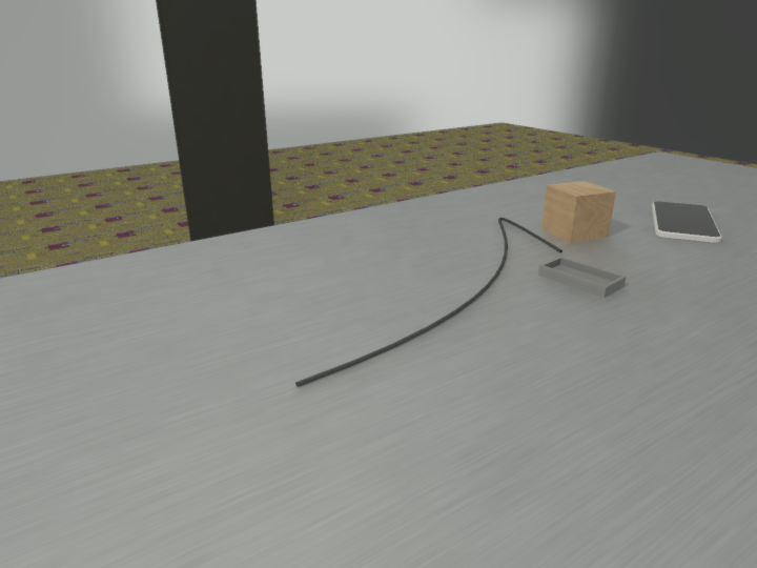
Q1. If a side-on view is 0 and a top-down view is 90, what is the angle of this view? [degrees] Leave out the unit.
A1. 24

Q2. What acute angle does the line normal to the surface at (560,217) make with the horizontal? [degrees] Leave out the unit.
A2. 0

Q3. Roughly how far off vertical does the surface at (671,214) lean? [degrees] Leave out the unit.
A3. 90

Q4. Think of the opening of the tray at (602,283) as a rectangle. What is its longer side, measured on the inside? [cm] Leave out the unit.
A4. 6.9

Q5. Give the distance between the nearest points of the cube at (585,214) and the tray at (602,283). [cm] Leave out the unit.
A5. 8.1

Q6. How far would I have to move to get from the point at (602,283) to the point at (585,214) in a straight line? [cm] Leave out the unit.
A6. 14.0

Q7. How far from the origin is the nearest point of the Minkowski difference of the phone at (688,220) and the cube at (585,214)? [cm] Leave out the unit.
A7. 6.2

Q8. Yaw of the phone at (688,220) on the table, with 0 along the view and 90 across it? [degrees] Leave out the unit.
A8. 22

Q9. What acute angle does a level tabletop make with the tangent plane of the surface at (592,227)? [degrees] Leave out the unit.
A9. 90

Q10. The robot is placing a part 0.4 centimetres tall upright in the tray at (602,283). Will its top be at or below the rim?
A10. Yes

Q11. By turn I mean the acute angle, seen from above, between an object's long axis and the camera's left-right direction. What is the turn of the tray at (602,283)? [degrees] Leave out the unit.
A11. 49

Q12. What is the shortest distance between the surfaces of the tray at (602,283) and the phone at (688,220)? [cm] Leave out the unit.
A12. 17.6

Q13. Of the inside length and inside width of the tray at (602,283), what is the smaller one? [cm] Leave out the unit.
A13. 3.3

